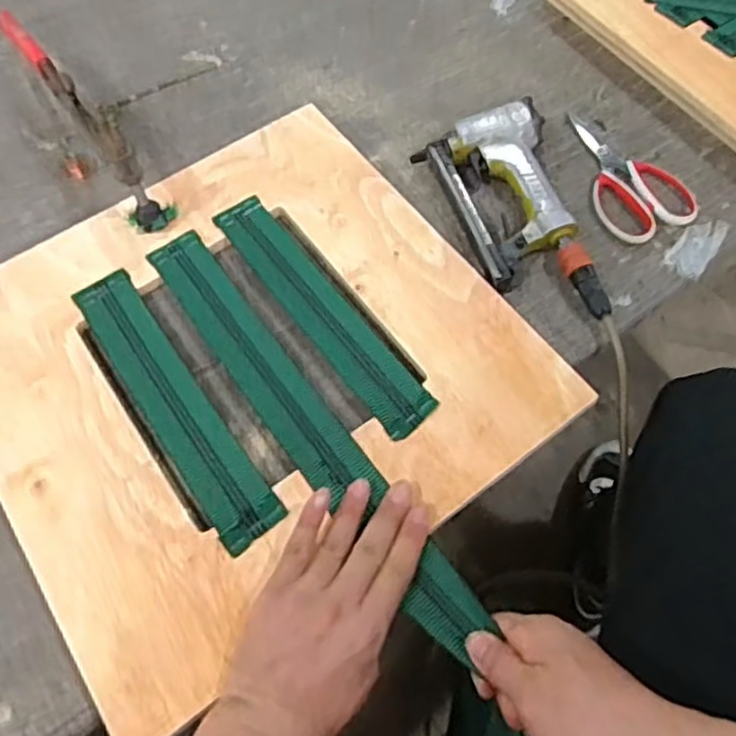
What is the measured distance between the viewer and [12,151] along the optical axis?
770 mm

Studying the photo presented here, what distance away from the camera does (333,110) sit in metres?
0.753

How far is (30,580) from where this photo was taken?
57.0 cm

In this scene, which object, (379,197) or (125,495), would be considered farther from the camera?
(379,197)

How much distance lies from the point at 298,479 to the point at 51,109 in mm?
504

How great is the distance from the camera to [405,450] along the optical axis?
0.568m

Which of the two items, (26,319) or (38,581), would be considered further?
(26,319)

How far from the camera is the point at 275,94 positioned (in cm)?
76.9

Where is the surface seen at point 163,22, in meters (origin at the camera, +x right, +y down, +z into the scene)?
(-0.243, -0.419, 0.850)

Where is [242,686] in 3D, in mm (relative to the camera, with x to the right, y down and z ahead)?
(-72, 194, 494)

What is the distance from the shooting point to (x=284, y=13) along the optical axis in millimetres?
840

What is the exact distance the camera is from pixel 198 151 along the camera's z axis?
0.750 metres

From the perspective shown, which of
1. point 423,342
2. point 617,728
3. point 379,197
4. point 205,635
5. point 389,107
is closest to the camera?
point 617,728

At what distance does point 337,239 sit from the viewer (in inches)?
26.12

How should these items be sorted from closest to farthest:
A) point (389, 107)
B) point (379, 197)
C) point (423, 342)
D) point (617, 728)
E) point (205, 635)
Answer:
point (617, 728)
point (205, 635)
point (423, 342)
point (379, 197)
point (389, 107)

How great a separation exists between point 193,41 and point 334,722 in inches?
28.46

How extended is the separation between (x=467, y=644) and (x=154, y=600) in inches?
8.66

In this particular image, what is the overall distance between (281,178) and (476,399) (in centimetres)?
30.4

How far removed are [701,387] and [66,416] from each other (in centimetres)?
52.8

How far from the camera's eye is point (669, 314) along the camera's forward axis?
1.182m

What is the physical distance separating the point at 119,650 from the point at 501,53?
68.8cm

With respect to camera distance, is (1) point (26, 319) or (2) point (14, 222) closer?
(1) point (26, 319)

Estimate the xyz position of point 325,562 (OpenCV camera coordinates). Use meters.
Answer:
(-0.024, 0.131, 0.521)
